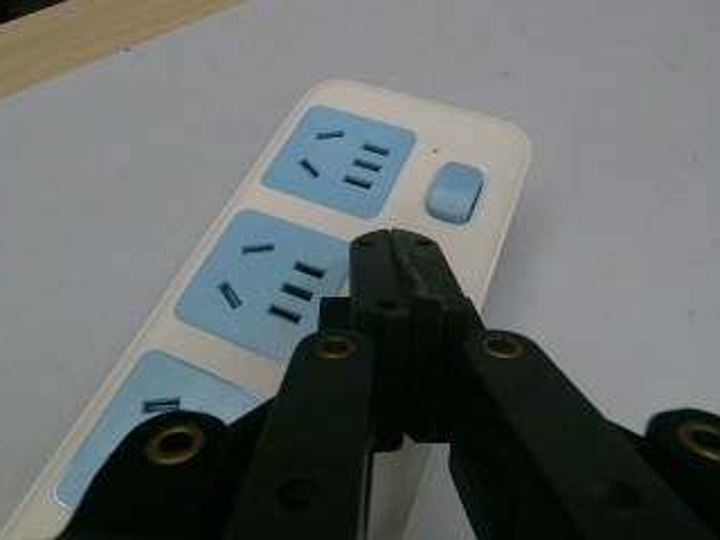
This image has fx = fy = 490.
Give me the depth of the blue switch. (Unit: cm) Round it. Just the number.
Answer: 13
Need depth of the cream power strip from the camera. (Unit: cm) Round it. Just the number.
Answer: 12
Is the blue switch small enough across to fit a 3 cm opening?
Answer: Yes
